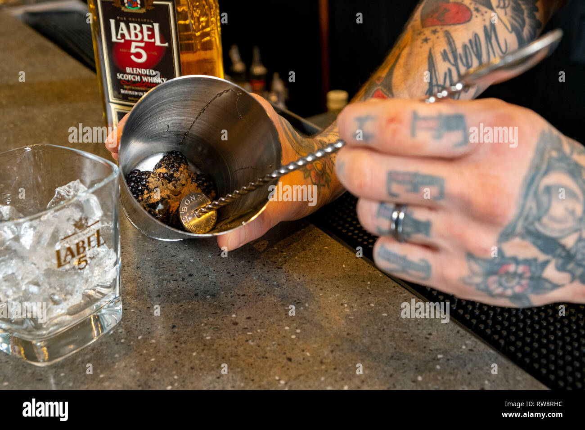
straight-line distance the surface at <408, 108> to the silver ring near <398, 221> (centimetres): 6.4
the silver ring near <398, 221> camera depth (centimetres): 43.8
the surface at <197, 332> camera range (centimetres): 47.0
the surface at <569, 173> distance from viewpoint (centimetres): 43.4
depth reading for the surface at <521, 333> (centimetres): 46.6
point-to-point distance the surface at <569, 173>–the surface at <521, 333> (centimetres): 9.6
